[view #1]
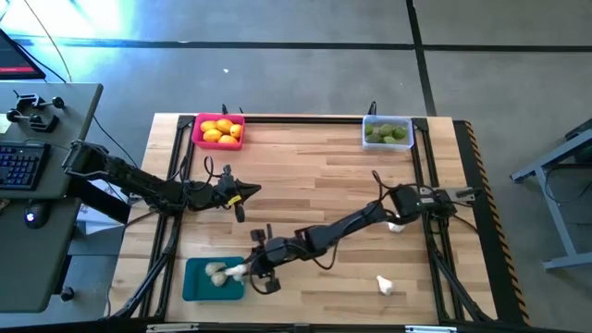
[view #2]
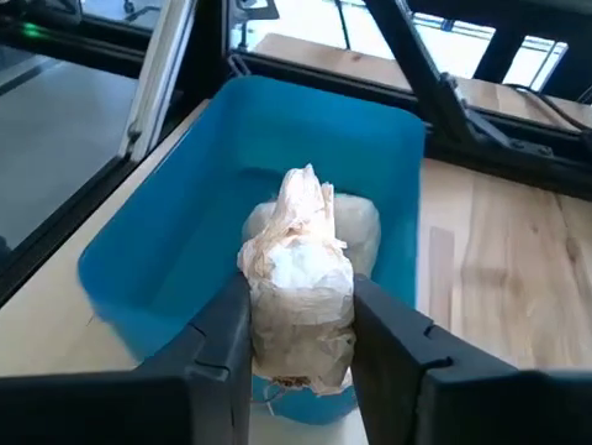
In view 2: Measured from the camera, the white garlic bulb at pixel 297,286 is 9.1cm away.
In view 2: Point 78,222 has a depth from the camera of 24.0cm.
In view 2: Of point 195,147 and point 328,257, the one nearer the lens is point 328,257.
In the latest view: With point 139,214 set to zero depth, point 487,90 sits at 27.3cm.
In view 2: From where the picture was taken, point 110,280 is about 16.8cm away.
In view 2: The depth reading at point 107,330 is 19.5cm.
